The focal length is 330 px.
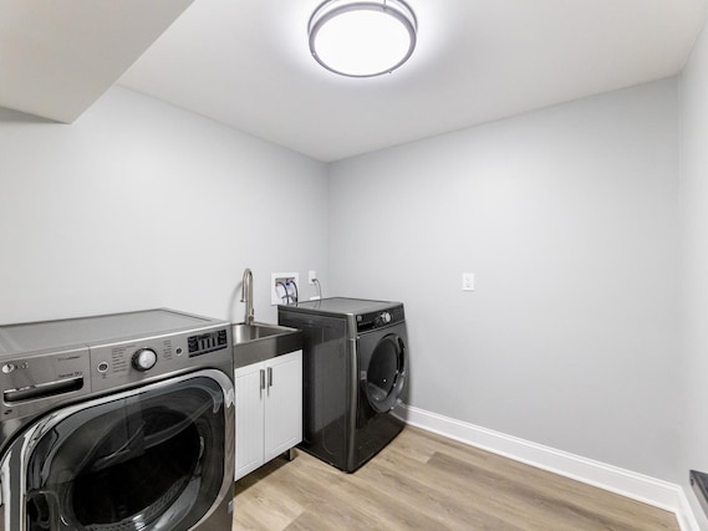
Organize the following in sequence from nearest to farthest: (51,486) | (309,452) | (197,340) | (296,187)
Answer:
(51,486)
(197,340)
(309,452)
(296,187)

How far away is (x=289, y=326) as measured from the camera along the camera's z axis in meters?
2.40

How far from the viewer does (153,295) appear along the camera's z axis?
6.40 ft

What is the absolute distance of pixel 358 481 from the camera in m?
1.96

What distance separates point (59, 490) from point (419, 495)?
1639mm

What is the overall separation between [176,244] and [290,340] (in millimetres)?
933

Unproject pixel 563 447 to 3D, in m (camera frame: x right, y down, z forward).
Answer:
(1.29, 1.12, 2.07)

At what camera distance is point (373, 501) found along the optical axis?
5.90 ft

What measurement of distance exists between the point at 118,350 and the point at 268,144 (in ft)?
6.49

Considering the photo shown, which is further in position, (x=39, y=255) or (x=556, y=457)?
(x=556, y=457)

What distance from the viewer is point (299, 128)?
242 cm

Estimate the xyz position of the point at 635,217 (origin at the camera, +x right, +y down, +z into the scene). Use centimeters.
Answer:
(156, -27, 186)

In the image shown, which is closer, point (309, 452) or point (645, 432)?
point (645, 432)

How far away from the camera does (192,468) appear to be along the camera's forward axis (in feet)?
4.43

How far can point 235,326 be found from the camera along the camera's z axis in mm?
2357

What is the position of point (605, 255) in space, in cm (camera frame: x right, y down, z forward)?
(145, -6, 194)

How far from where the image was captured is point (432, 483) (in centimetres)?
196

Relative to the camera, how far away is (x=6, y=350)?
3.37 ft

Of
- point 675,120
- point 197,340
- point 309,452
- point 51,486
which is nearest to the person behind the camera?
point 51,486

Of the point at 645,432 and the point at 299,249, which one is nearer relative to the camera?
the point at 645,432

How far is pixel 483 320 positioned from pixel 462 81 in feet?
5.01

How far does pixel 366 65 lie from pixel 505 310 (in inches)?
68.3

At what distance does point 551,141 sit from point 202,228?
7.60 ft
